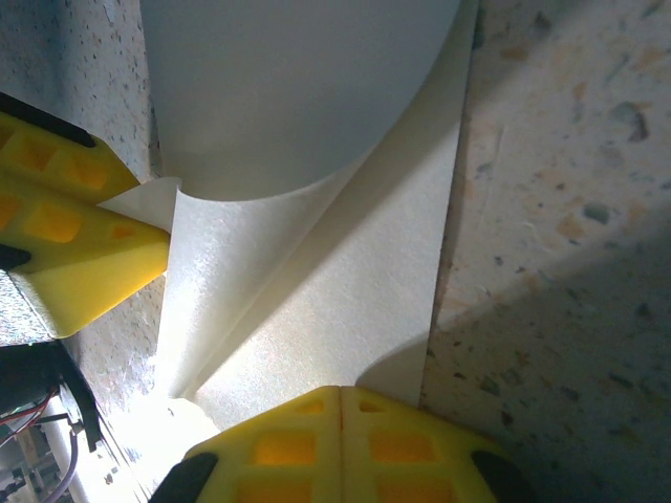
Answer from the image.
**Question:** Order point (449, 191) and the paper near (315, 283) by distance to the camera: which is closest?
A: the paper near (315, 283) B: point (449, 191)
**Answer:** B: point (449, 191)

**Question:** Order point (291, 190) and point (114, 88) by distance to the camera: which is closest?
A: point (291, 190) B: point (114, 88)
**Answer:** A: point (291, 190)

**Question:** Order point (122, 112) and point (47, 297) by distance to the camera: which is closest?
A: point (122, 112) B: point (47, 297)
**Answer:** B: point (47, 297)

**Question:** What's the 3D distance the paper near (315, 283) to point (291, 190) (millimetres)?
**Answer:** 21 millimetres

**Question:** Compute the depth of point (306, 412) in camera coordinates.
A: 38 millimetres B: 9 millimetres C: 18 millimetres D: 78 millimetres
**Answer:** D: 78 millimetres

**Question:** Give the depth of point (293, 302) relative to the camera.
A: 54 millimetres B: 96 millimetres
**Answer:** B: 96 millimetres

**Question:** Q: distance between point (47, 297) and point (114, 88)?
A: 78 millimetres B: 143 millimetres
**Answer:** A: 78 millimetres

